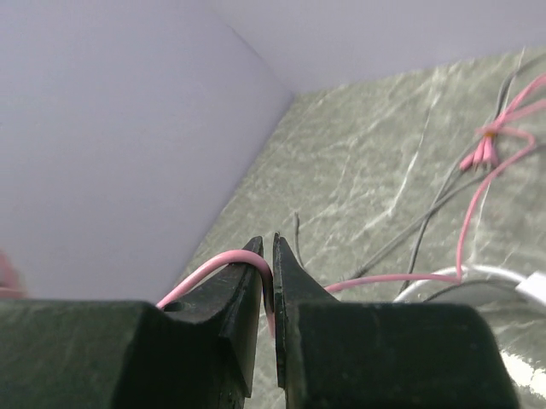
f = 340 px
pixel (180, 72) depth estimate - 75.1 cm.
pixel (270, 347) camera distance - 47.0 cm.
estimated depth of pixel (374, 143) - 54.4 cm.
